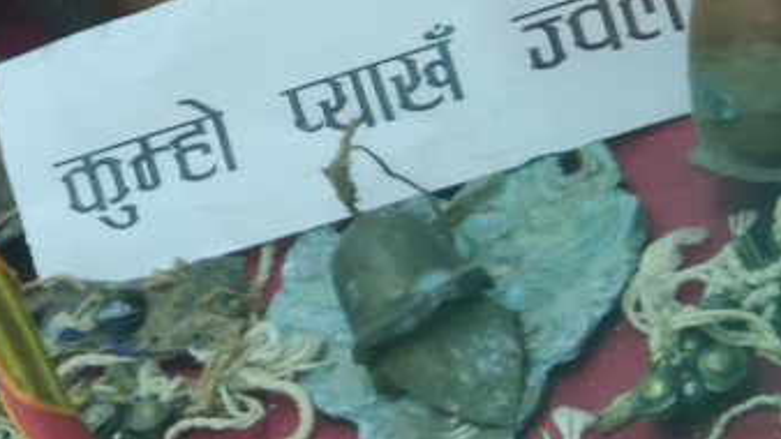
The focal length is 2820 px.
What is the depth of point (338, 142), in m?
0.945
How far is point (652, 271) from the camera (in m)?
0.881
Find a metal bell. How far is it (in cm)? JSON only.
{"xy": [428, 317], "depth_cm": 89.0}
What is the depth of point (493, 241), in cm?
91.9
